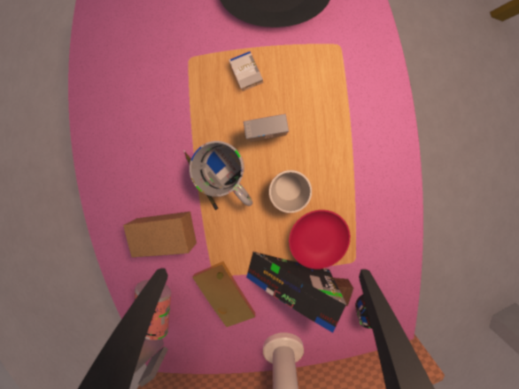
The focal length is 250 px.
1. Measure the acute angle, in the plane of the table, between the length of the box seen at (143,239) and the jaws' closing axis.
roughly 6 deg
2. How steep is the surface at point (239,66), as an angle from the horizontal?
roughly 0 deg
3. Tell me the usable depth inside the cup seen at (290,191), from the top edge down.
roughly 0.051 metres
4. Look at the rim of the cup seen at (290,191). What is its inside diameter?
roughly 0.060 metres
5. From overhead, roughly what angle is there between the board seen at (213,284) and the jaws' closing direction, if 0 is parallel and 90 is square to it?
roughly 65 deg
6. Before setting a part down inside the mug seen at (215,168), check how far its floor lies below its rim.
roughly 0.066 metres
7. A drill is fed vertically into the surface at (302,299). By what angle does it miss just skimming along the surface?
roughly 50 deg
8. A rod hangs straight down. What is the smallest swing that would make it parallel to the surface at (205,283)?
roughly 90 deg
